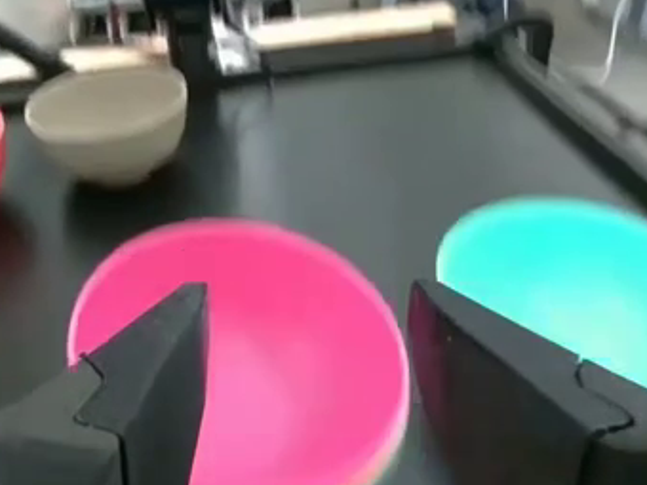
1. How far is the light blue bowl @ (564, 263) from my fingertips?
34.3 cm
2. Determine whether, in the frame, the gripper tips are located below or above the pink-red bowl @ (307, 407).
above
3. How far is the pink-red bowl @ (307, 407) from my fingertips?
21.6 cm
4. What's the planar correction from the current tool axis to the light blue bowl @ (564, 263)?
19.2 cm right, 12.0 cm down
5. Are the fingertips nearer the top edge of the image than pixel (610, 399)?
yes
